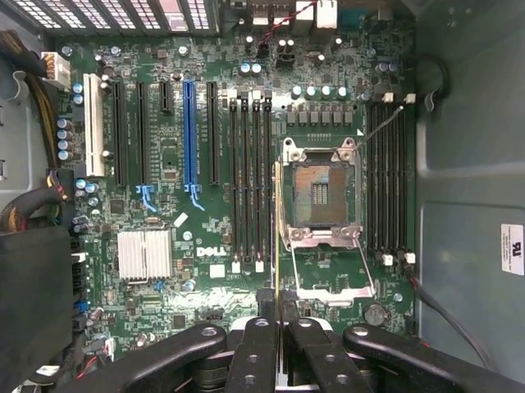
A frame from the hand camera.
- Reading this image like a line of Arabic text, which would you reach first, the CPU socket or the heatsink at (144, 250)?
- the CPU socket
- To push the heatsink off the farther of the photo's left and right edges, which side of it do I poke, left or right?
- left
